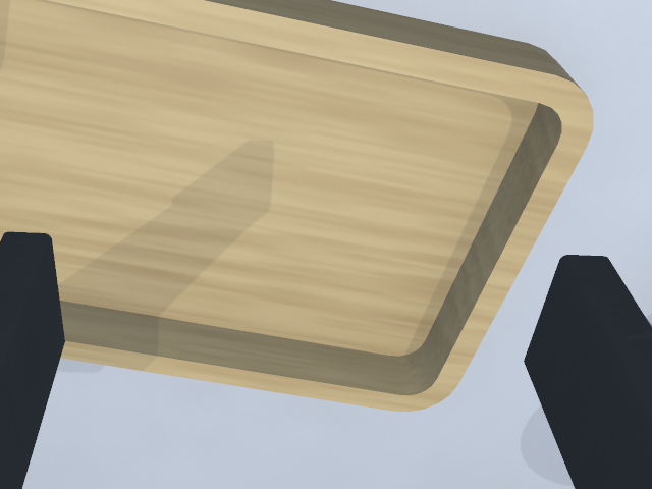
claw tip to the tray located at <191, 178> distance	112 millimetres
gripper advance to level with point <292, 333>	101 millimetres
side shift to align with point <410, 155>	37 millimetres right
gripper approach offset of point <410, 155>	102 millimetres
